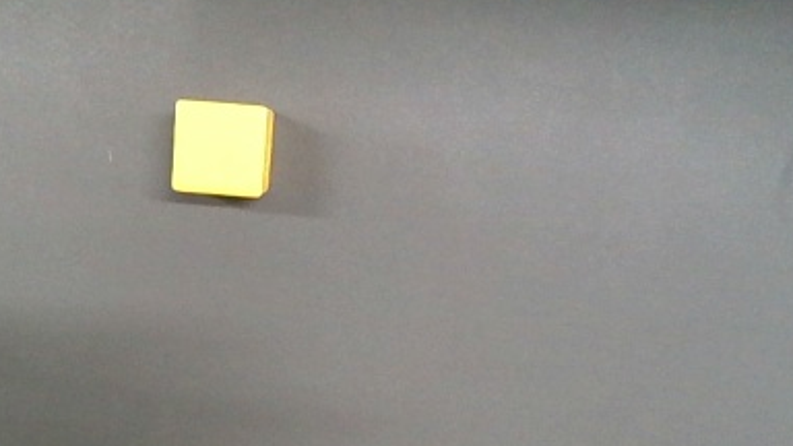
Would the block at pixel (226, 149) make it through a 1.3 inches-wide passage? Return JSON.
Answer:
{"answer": false}
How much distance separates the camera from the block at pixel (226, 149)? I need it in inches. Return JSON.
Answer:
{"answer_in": 17.3}
